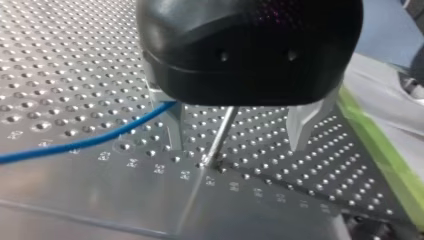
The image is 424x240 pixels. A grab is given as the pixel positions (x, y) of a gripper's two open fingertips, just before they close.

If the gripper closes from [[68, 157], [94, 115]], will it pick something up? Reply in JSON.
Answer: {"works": false, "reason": "slips"}

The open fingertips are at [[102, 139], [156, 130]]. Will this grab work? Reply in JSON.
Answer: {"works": true}

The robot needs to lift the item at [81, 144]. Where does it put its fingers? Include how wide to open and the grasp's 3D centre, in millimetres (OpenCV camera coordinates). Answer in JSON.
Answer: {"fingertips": [[95, 129], [163, 147]], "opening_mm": 51, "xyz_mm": [-64, 7, 227]}

